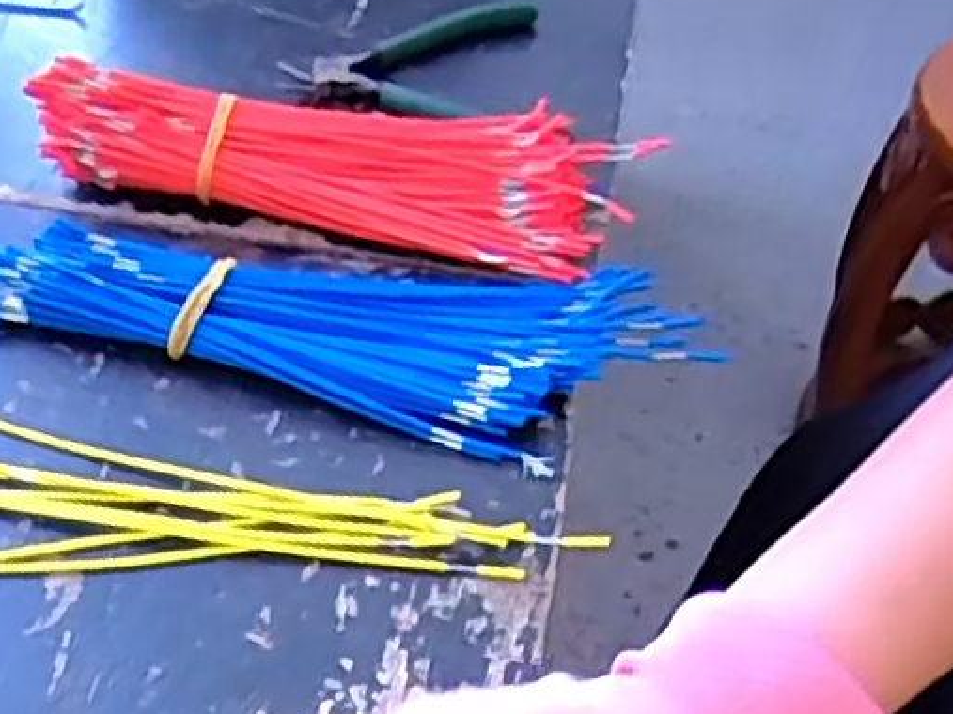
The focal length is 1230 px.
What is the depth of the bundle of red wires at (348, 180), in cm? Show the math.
Edges: (25, 95), (630, 213)
Actual size ~ 27.9 cm
Size in pixels = sqrt((630 - 25)**2 + (213 - 95)**2) = 616 px
Depth = focal length * actual size / size in pixels = 1230 * 27.9 / 616 = 55.7 cm
